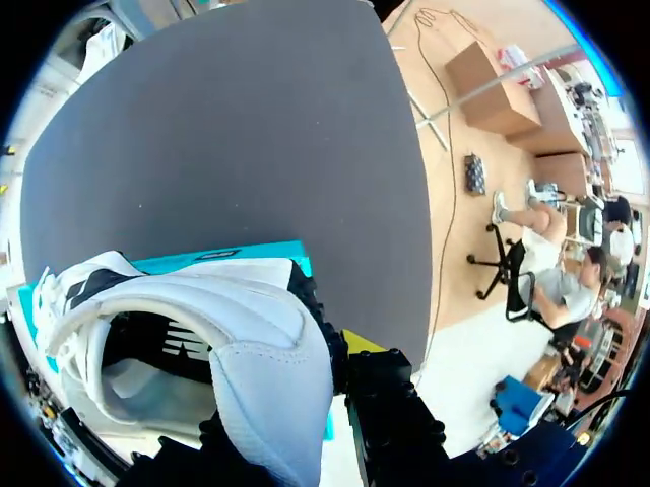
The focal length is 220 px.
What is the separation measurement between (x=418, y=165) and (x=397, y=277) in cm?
20.6

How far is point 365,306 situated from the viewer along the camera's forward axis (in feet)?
1.179

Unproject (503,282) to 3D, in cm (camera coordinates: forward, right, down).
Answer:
(130.8, 149.9, 28.4)

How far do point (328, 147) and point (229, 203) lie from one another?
0.179 m

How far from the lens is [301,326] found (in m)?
0.078

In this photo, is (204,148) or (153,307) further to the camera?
(204,148)

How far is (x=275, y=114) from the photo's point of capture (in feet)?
0.971

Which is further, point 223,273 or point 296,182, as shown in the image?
point 296,182

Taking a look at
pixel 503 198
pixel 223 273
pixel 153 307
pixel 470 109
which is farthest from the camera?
pixel 503 198

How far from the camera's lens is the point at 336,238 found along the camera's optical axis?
1.103 feet

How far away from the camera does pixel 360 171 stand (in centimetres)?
32.8

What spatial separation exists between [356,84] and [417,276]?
1.226ft

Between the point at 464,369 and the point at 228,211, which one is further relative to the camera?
the point at 464,369

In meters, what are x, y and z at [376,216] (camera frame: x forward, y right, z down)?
(0.341, 0.087, -0.052)

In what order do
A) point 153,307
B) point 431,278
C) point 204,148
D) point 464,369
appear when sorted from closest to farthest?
point 153,307 → point 204,148 → point 431,278 → point 464,369

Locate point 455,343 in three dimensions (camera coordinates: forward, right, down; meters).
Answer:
(1.339, 1.041, 0.748)

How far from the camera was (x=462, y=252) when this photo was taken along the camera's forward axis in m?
1.238

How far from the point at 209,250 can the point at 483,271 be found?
67.75 inches

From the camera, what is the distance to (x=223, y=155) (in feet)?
0.964

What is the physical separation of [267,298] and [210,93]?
39.6 centimetres

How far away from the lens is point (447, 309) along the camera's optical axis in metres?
1.276

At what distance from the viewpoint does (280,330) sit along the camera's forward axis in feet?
0.231

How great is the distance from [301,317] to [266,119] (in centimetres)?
32.9
